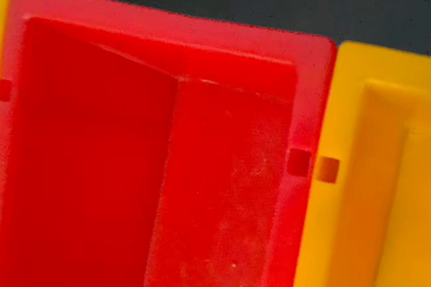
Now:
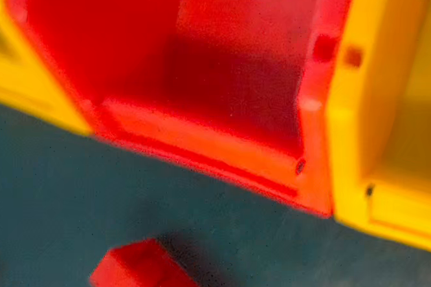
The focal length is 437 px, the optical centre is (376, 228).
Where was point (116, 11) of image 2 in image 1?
out of view
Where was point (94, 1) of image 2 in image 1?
out of view
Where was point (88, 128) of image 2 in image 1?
out of view
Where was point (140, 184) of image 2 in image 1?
out of view
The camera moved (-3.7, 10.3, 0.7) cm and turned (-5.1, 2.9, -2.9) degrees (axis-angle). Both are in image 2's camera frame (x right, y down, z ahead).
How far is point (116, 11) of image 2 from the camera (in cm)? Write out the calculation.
Match in image 1: out of view, so can't triangulate
Estimated depth ≈ 18.1 cm
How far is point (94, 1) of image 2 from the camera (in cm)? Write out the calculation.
Match in image 1: out of view, so can't triangulate
Estimated depth ≈ 17.0 cm
